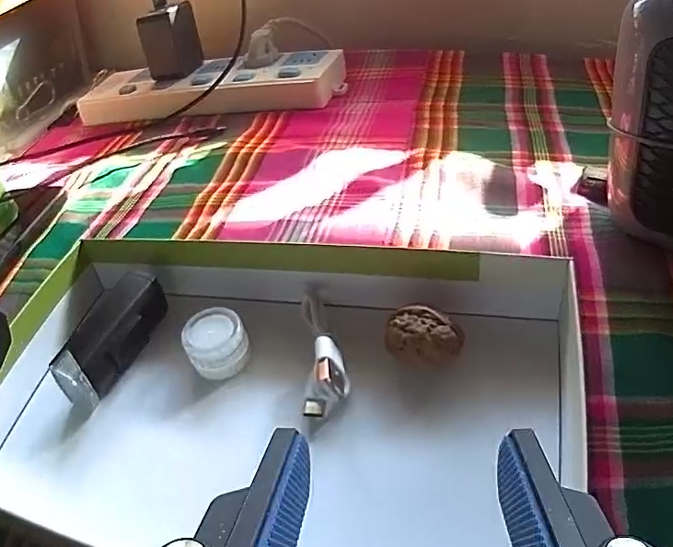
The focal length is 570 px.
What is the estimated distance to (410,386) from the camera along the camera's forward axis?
21.8 centimetres

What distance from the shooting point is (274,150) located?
384 mm

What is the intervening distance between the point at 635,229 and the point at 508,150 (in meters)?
0.121

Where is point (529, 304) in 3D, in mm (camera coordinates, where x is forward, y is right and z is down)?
(226, 80, 12)

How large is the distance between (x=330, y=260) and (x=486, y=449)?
0.102 meters

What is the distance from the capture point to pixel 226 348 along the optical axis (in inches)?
8.99

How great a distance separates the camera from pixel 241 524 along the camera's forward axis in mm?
86

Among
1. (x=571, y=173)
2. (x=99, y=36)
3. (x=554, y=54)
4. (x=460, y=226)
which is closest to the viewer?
(x=460, y=226)

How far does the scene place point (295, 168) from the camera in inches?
14.25

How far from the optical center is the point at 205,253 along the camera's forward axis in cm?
25.9

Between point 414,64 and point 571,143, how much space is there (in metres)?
0.189

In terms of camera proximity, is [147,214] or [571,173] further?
[147,214]

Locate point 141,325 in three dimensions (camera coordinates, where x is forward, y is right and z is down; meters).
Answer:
(0.249, -0.090, 0.023)

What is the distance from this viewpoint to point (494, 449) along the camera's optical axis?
0.622 ft

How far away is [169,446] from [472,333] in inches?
5.24

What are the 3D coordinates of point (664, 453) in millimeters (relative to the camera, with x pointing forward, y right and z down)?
(175, 119, 66)

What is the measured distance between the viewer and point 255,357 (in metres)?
0.242

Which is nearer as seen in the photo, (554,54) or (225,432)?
(225,432)

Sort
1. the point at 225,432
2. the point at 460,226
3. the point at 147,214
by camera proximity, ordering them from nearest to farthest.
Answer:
the point at 225,432 → the point at 460,226 → the point at 147,214

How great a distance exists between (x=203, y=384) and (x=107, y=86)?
400mm

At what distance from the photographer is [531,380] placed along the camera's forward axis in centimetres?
20.8

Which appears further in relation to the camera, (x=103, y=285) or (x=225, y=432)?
(x=103, y=285)
